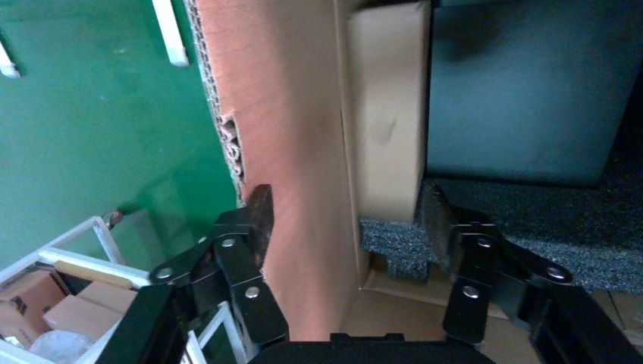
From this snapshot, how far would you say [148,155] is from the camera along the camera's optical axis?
53.97 inches

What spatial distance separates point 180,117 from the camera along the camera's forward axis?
46.88 inches

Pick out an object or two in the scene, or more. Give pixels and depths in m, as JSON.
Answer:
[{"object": "small cardboard box", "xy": [387, 114], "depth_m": 0.286}]

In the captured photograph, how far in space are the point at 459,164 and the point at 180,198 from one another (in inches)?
53.71

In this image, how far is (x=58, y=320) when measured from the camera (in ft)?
3.413

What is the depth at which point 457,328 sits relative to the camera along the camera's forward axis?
81 mm

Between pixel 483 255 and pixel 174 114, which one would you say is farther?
pixel 174 114

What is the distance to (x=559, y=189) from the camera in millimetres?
321

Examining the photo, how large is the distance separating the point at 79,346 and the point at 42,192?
4.167ft

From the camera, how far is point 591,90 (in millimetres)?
278

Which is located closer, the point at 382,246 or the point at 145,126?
the point at 382,246

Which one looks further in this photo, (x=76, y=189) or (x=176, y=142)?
(x=76, y=189)

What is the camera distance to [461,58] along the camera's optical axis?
29.8cm

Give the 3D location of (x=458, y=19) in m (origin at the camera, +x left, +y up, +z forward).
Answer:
(-0.117, 0.143, 0.282)

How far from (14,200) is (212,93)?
254.2 centimetres

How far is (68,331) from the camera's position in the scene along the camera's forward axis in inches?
39.69

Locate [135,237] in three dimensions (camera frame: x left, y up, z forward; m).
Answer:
(0.998, -0.276, 1.750)

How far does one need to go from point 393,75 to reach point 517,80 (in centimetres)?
12.0
